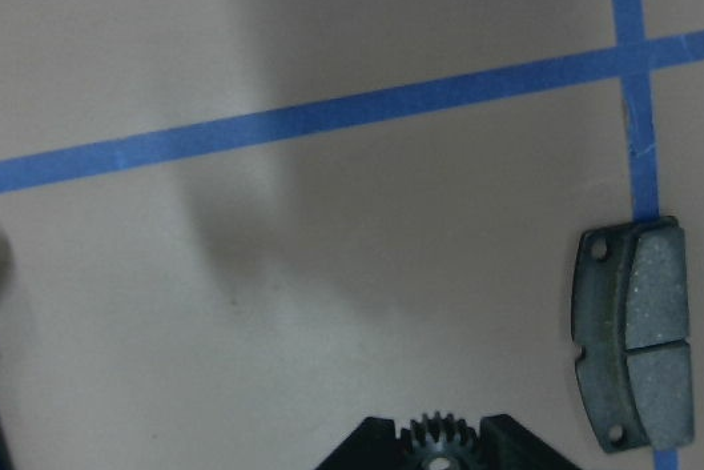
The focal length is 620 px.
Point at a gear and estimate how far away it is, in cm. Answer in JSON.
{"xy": [443, 466], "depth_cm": 14.4}
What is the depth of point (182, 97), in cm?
18.5
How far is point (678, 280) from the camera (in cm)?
20.7
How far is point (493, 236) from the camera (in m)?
0.204
